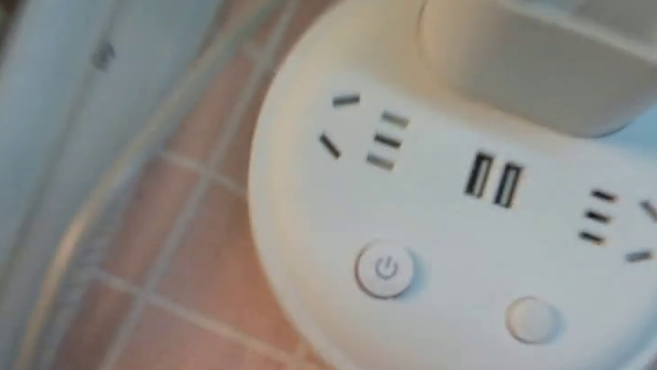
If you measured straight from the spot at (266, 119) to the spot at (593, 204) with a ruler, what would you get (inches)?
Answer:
They're about 3.7 inches apart.
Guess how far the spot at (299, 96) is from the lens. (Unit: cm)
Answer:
22.3 centimeters, roughly.
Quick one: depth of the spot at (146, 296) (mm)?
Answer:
The depth is 241 millimeters.
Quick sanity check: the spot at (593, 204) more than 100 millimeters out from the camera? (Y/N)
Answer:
Y
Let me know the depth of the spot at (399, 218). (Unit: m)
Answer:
0.219 meters.
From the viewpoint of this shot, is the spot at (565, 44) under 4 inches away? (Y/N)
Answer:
N
